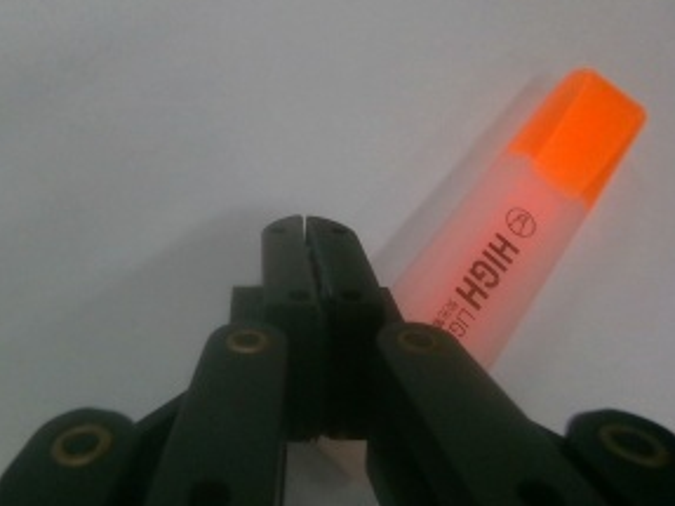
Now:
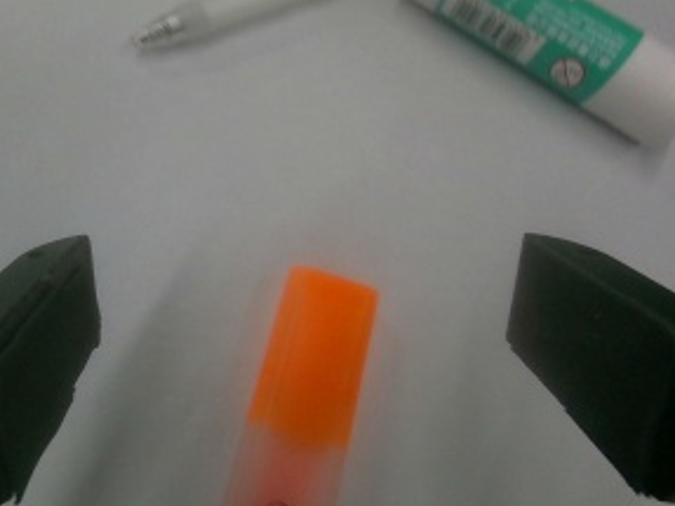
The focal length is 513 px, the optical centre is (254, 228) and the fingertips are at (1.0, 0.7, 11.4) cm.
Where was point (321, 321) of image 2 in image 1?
[597, 111]
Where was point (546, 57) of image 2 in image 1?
out of view
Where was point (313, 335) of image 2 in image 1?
[589, 119]
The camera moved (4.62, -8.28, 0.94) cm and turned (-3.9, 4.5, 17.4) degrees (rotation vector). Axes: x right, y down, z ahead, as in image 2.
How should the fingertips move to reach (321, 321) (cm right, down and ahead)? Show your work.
Match in image 1: (597, 111)
Lens distortion: small
Corrected for the turn = (597, 111) rotated by (3.9, -4.5, -17.4) degrees = (496, -10)
Disparity in y = -10 - 321 = -331 px
Pixels from centre = -10 - 228 = -238 px
Depth = (focal length × move down - pixels from centre × move ahead) / disparity = (513 × (-8.28) - (-238) × 0.94) / (-331) = (-4247.64 - (-223.72)) / (-331) = -4023.92 / (-331) = 12.2 cm
Right of the camera = (x - centre x) × depth / focal length = (321 - 254) × 12.2 / 513 = 1.6 cm
Down from the camera = (y - centre y) × depth / focal length = (321 - 228) × 12.2 / 513 = 2.2 cm
From the fingertips = (right, down, depth) - fingertips = (1.6, 2.2, 12.2) - (1.0, 0.7, 11.4) = (0.6, 1.5, 0.8) cm
Between the fingers? maybe
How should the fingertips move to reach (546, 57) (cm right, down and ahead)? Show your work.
Match in image 1: out of view, so can't triangulate
Depth by eye ≈ 15.7 cm
Right of the camera ≈ 9.1 cm
Down from the camera ≈ -5.3 cm
From the fingertips = (right, down, depth) - fingertips = (9.1, -5.3, 15.7) - (1.0, 0.7, 11.4) = (8.1, -6.0, 4.3) cm
Between the fingers? no
